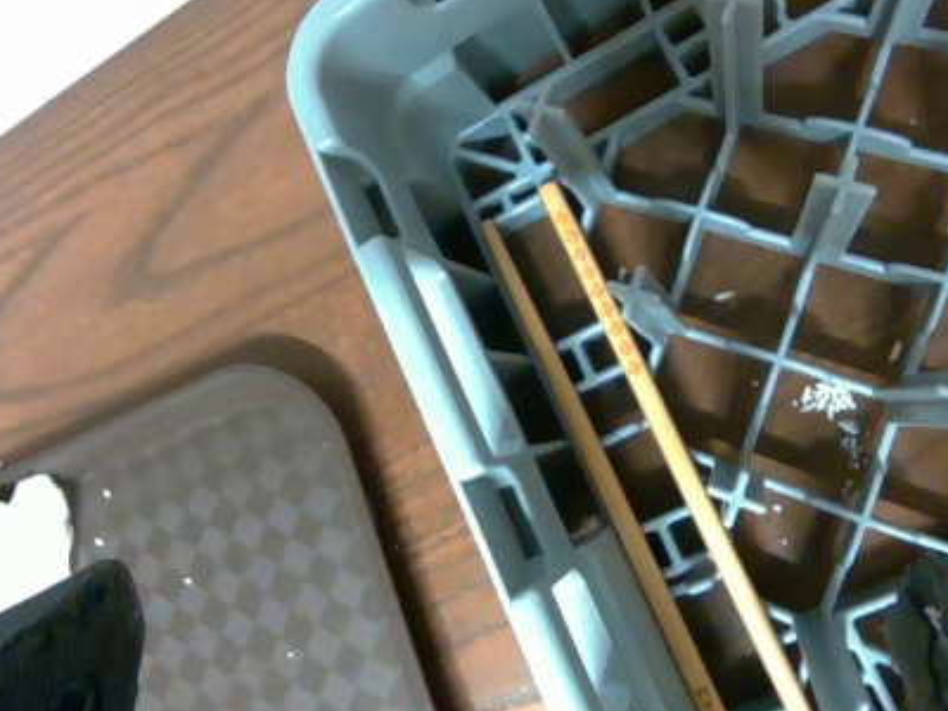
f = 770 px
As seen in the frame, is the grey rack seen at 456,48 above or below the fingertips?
Above.

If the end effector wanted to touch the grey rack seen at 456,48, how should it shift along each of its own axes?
Left: 1.7 centimeters; up: 5.5 centimeters; forward: 18.7 centimeters.

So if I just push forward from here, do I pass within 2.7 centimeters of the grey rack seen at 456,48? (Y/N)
N.

